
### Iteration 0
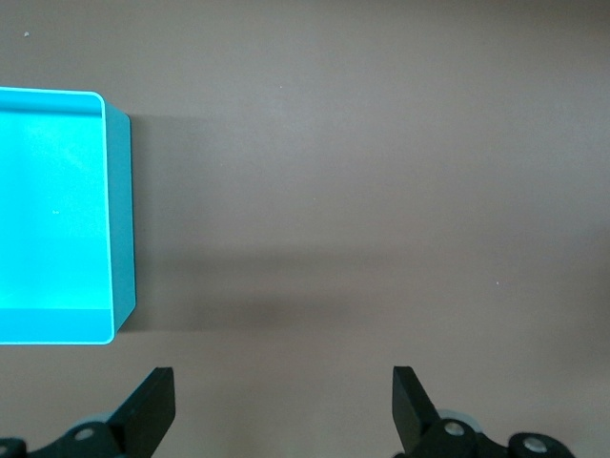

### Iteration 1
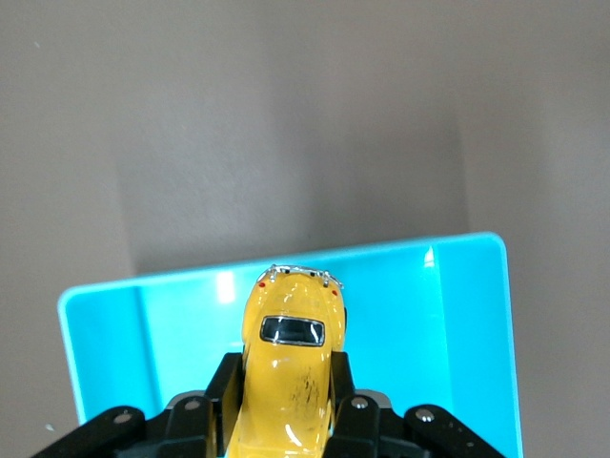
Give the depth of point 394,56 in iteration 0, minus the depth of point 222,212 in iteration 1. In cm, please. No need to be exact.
20 cm
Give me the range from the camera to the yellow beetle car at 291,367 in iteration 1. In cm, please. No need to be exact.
14 cm
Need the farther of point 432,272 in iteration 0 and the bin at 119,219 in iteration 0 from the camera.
point 432,272 in iteration 0
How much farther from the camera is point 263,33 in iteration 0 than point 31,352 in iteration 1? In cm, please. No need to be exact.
18 cm
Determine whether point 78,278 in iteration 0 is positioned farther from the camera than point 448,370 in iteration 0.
no
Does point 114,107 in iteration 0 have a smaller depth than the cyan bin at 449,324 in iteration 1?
no
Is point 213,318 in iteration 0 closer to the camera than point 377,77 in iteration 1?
no
